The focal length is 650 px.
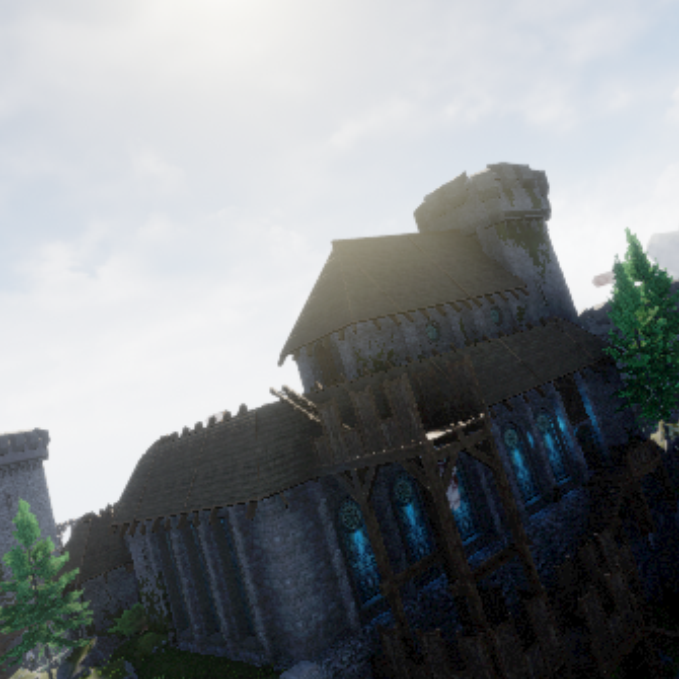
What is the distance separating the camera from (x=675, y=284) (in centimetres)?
6358

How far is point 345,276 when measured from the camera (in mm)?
35835

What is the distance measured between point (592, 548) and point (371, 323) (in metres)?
14.8

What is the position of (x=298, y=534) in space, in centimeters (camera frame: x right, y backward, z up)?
(-135, -2561, -716)

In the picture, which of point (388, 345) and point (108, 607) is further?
point (108, 607)

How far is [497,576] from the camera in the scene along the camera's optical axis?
29.9 metres

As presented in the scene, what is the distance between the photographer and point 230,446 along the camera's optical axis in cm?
2834

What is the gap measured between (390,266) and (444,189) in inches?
402

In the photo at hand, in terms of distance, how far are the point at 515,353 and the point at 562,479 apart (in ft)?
23.7

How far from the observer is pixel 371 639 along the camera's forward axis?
2566 cm

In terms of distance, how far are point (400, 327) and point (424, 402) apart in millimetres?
10789

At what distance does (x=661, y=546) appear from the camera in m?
35.6

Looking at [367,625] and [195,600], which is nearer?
[367,625]

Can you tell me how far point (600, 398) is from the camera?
1559 inches

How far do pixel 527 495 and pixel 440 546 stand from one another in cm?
1006

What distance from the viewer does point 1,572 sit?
66.6 metres

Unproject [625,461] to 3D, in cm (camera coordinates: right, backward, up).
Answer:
(1517, -3378, -633)

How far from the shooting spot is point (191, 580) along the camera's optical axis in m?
30.8

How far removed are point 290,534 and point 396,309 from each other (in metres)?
13.9

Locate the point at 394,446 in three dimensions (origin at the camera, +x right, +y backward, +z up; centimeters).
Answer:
(193, -2197, -348)

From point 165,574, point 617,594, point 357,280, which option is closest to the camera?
point 617,594

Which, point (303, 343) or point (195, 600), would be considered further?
point (303, 343)

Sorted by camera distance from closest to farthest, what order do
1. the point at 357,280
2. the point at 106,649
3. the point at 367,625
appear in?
the point at 367,625 → the point at 357,280 → the point at 106,649
